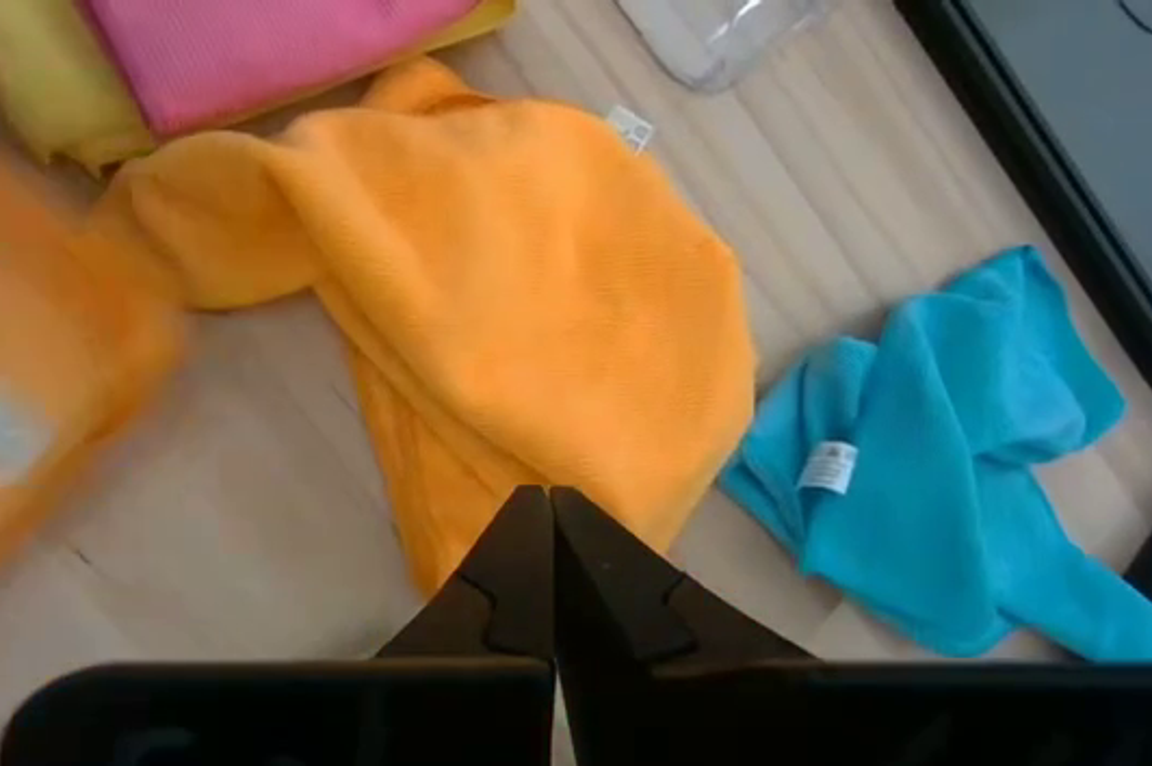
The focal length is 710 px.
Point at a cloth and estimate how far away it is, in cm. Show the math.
Location: (503, 252)
Edge pixels: (309, 116), (675, 532)
Apparent span = √((675 − 309)² + (532 − 116)²) = 554 px
Actual span ≈ 20.7 cm
Depth = focal length × actual span / apparent span = 710 × 20.7 / 554 = 26.5 cm
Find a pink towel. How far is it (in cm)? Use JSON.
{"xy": [219, 57], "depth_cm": 24.0}
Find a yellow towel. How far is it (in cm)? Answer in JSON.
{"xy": [55, 83], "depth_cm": 23.8}
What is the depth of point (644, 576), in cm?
7.5
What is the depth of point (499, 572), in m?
0.08
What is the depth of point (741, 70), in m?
0.35
